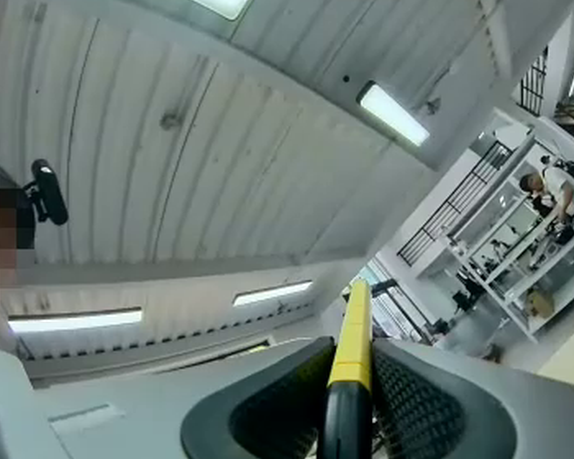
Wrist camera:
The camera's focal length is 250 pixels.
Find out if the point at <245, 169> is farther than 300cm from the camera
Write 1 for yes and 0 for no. 0
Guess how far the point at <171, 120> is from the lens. 148.4cm.
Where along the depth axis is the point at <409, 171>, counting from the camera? 324.3cm.
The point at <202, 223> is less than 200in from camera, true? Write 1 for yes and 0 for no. 1
